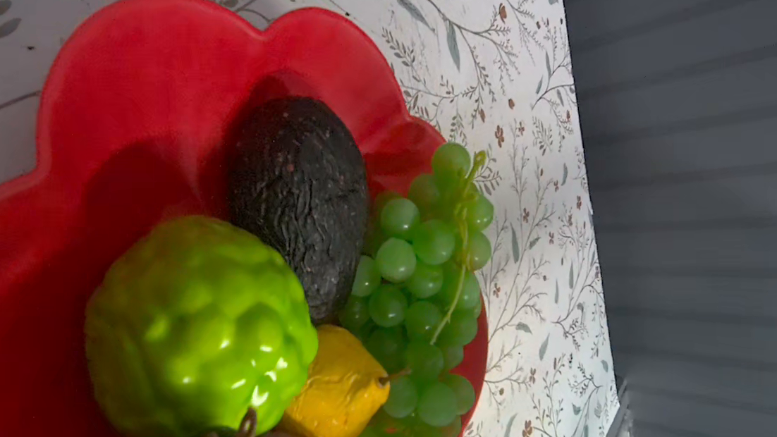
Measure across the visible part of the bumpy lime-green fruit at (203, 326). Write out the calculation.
Real size ≈ 6.7 cm
Edges: (85, 341), (308, 314)
Size in the image = √((308 − 85)² + (341 − 314)²) = 225 px
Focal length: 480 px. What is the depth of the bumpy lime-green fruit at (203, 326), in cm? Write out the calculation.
Depth = focal length × real size ÷ size in the image = 480 × 6.7 ÷ 225 = 14.3 cm
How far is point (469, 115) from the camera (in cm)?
37.5
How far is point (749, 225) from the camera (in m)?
0.540
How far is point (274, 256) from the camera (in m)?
0.151
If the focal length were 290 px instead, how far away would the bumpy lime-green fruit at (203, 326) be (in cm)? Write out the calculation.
Depth = focal length × real size ÷ size in the image = 290 × 6.7 ÷ 225 = 8.6 cm
